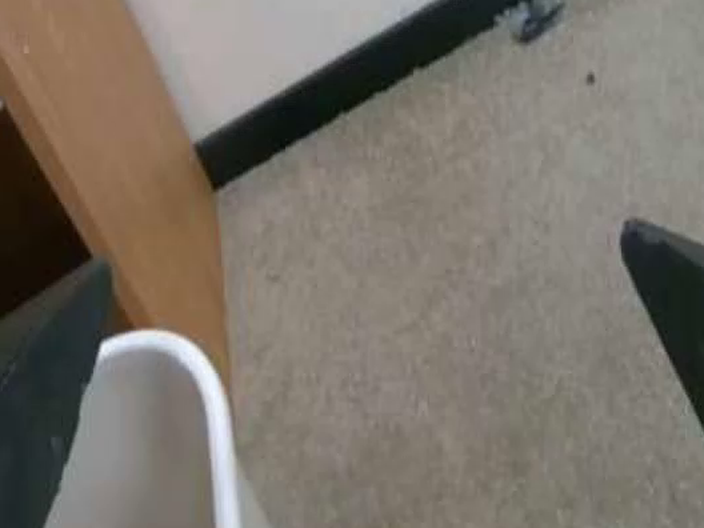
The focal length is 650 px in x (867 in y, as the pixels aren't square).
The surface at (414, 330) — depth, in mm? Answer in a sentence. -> The surface at (414, 330) has a depth from the camera of 556 mm.
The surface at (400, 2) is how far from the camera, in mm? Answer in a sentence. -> The surface at (400, 2) appears at a camera distance of 785 mm.
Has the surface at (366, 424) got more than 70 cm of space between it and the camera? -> Nope.
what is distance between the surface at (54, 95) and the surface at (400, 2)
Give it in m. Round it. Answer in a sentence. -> The surface at (54, 95) and the surface at (400, 2) sit about 0.48 m from each other.
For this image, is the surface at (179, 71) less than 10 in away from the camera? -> Nope.
